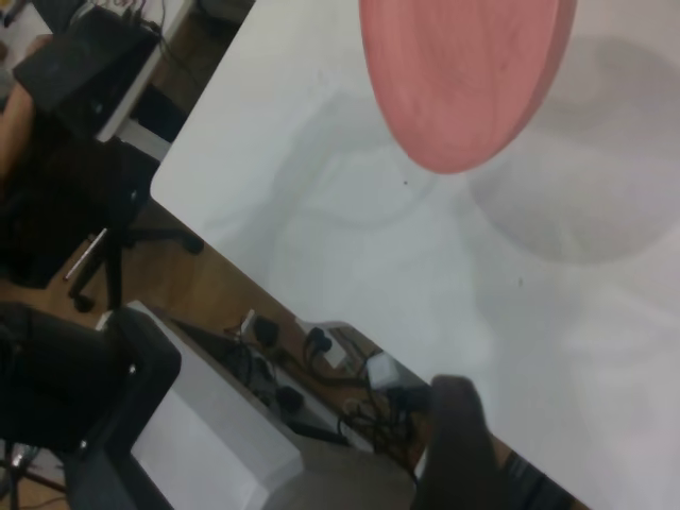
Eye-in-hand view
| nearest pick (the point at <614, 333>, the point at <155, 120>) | The point at <614, 333> |
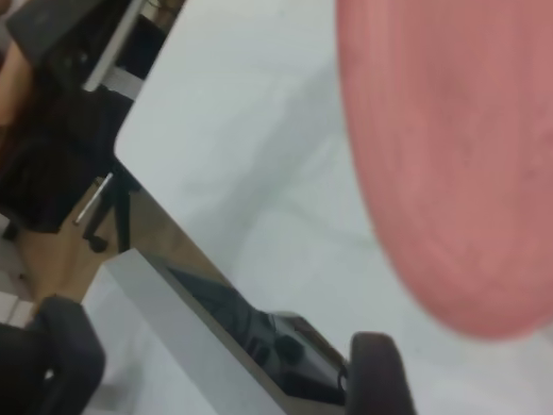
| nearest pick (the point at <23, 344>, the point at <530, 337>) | The point at <530, 337> |
